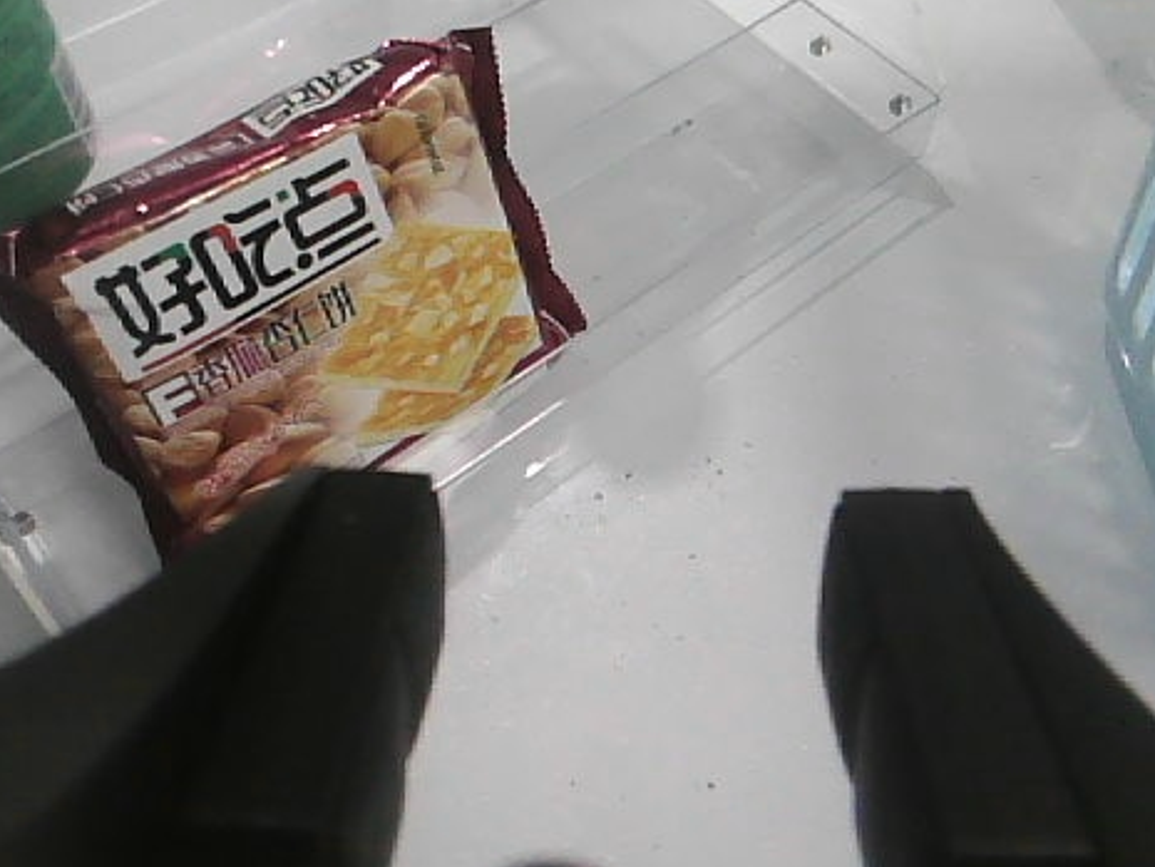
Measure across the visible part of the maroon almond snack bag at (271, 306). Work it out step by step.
Actual size ≈ 13.6 cm
Edges: (77, 404), (517, 184)
Size in the image = √((517 - 77)² + (404 - 184)²) = 492 px
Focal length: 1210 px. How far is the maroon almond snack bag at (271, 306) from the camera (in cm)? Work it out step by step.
Distance = focal length · actual size / size in the image = 1210 · 13.6 / 492 = 33.4 cm
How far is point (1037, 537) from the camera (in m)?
0.393
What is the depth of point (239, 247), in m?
0.314
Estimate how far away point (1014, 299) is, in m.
0.452
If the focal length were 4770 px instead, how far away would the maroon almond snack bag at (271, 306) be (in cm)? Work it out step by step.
Distance = focal length · actual size / size in the image = 4770 · 13.6 / 492 = 131.9 cm
